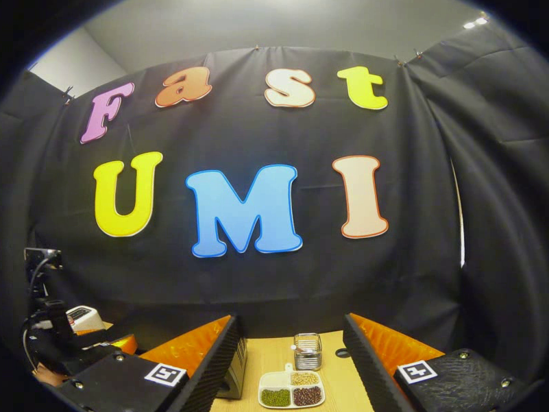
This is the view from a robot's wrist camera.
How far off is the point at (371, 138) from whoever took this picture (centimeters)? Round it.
65cm.
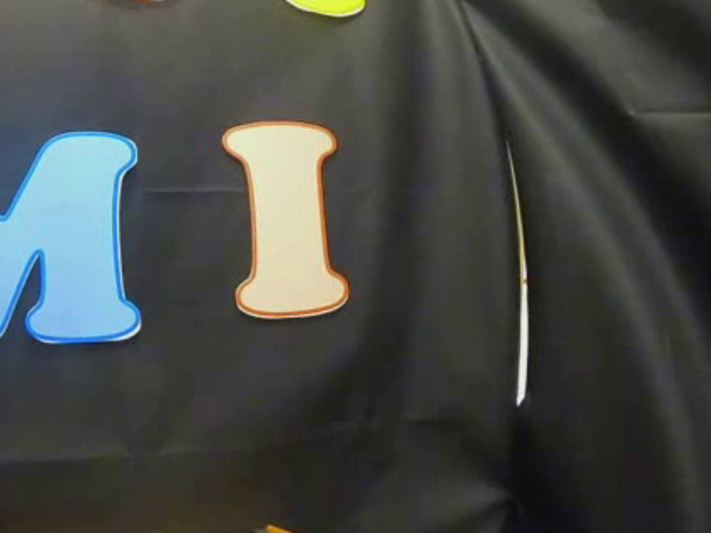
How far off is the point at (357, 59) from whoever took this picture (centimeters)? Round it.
76cm.
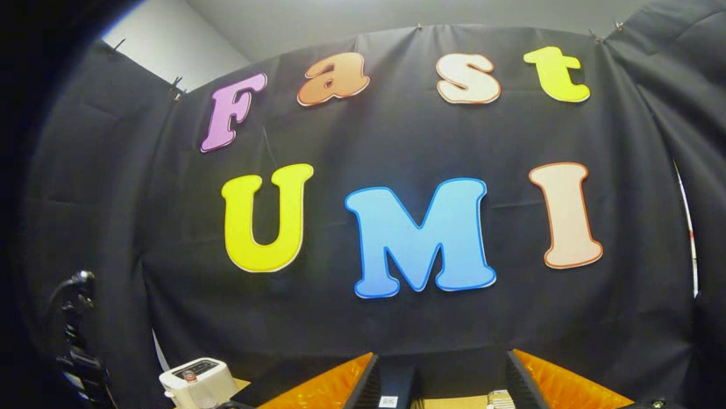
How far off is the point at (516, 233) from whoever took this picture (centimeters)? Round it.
56cm.
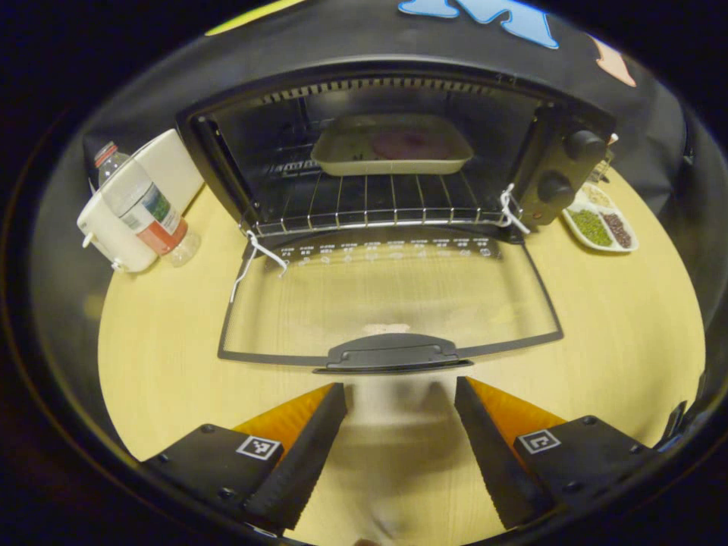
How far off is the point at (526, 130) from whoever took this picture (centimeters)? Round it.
13cm.
